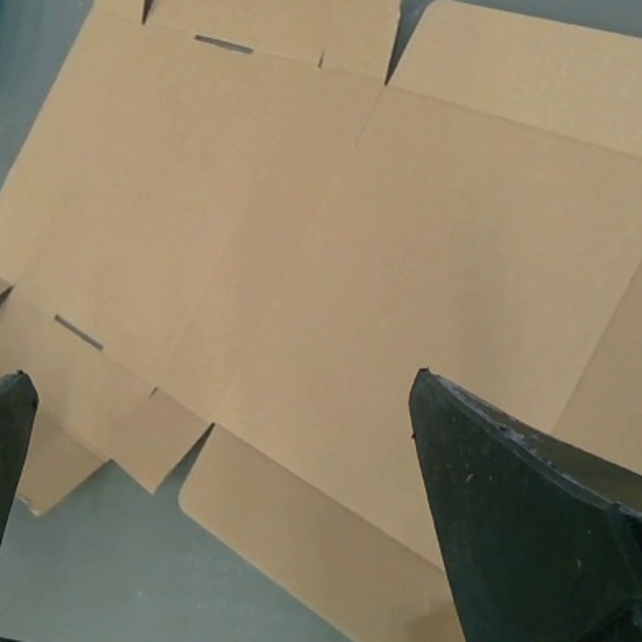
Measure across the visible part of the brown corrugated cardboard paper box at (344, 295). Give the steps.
Physical span: about 37.8 cm
Edge pixels: (236, 548), (469, 5)
Apparent span = sqrt((469 - 236)^2 + (548 - 5)^2) = 591 px
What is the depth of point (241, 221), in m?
0.46
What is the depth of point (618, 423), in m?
0.33
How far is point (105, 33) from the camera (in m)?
0.57
